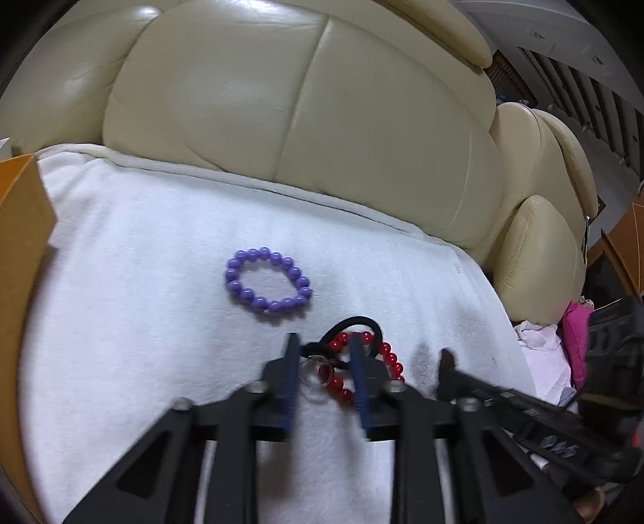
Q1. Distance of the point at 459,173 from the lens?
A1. approx. 307 mm

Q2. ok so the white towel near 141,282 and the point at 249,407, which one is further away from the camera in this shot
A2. the white towel near 141,282

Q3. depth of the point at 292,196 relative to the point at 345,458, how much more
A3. approx. 133 mm

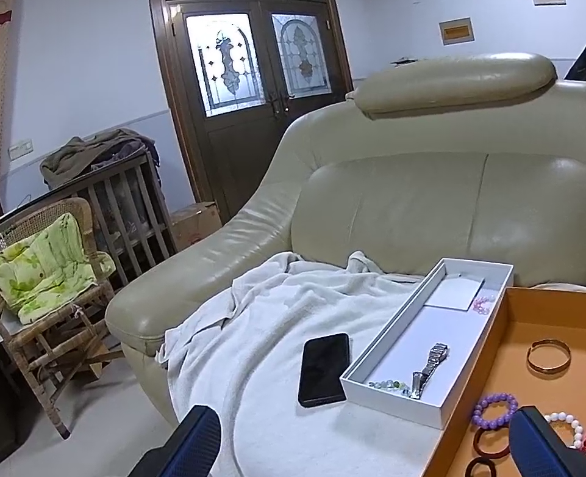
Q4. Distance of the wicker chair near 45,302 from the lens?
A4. approx. 1274 mm

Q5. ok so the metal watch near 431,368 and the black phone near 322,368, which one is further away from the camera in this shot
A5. the black phone

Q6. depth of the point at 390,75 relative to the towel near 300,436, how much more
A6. approx. 478 mm

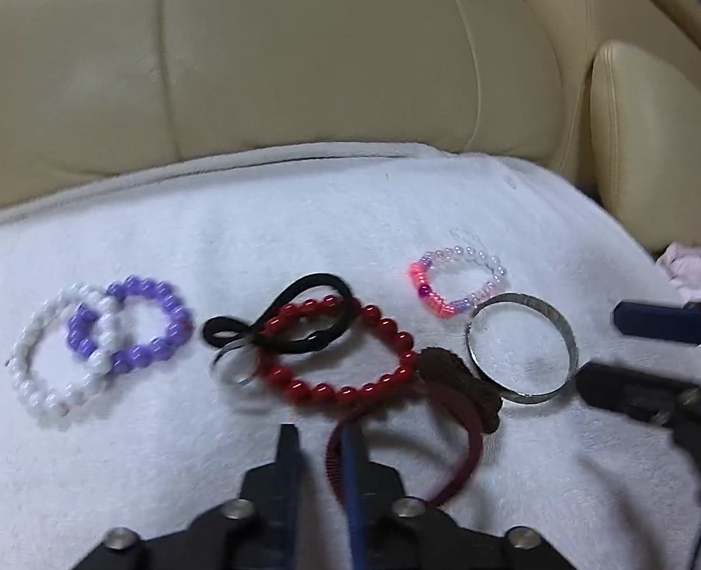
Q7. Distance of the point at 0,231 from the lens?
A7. approx. 196 mm

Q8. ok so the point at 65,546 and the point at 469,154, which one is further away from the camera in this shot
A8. the point at 469,154

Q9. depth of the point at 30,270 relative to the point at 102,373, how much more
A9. approx. 43 mm

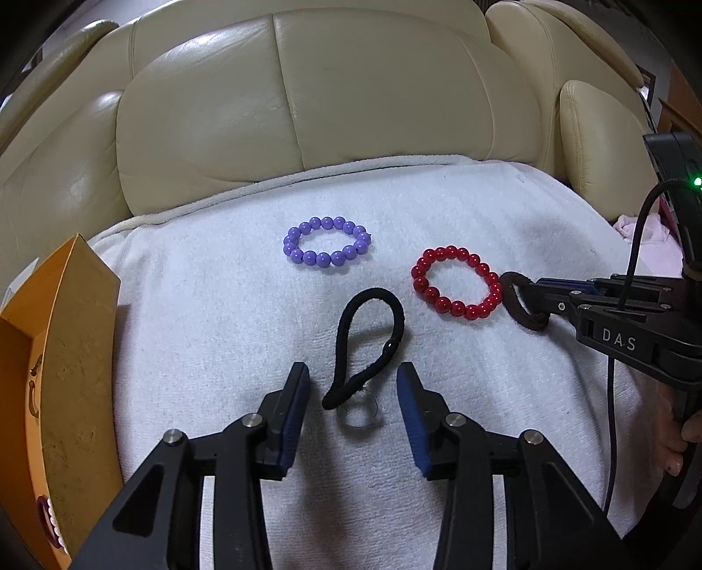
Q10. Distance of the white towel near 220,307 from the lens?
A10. approx. 157 mm

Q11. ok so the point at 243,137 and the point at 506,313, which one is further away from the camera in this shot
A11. the point at 243,137

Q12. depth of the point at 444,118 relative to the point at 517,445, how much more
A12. approx. 203 mm

